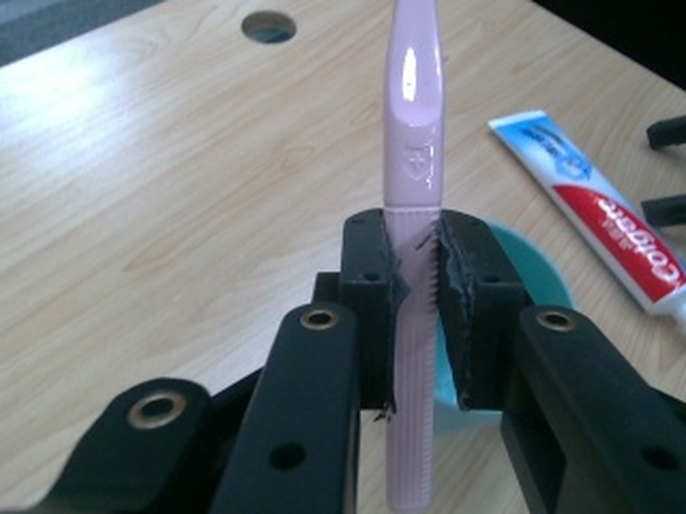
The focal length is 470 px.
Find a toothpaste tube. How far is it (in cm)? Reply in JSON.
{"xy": [650, 270], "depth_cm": 30.1}
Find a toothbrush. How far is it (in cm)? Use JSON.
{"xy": [414, 84], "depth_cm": 9.8}
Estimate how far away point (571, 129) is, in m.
0.40
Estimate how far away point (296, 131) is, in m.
0.36
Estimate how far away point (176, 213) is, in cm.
30.9
